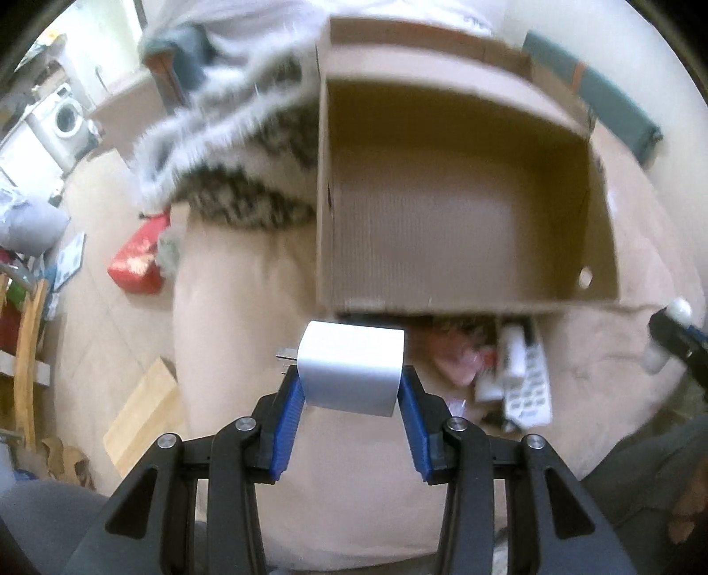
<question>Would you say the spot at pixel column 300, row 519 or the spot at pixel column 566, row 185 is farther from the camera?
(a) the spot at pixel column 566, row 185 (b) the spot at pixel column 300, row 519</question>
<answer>a</answer>
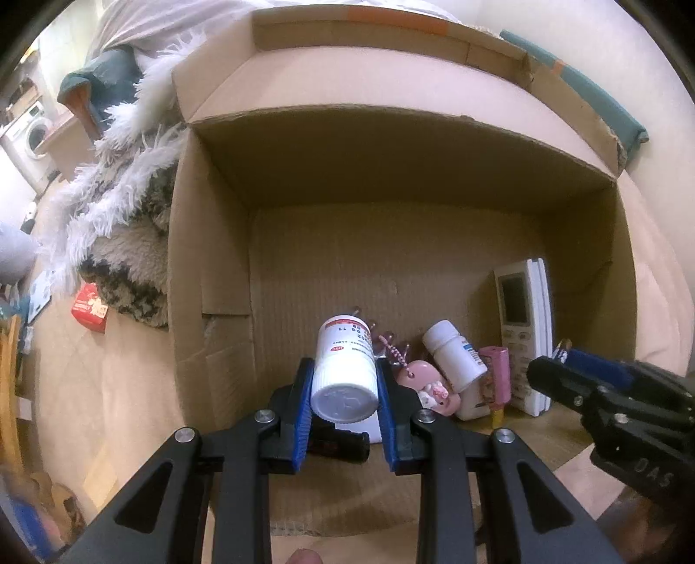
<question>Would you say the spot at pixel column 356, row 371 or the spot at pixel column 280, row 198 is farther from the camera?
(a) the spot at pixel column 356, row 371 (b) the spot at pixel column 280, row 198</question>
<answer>b</answer>
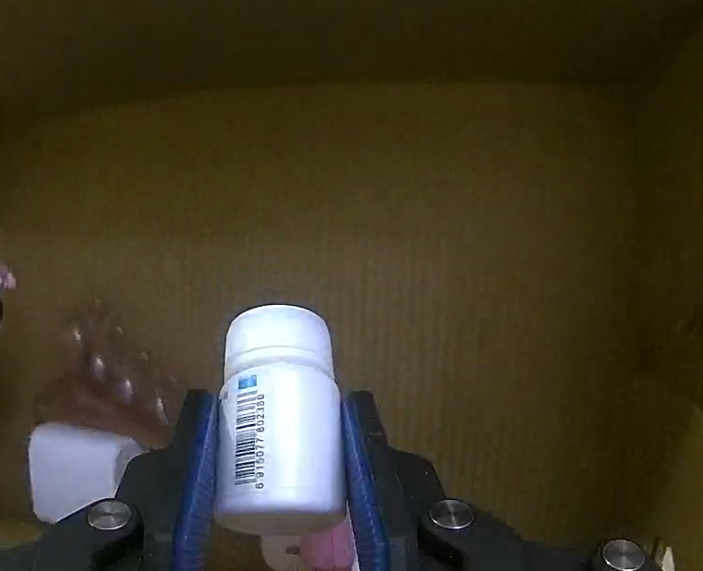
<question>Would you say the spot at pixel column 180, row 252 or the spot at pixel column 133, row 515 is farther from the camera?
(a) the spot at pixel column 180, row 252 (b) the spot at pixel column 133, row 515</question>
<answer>a</answer>
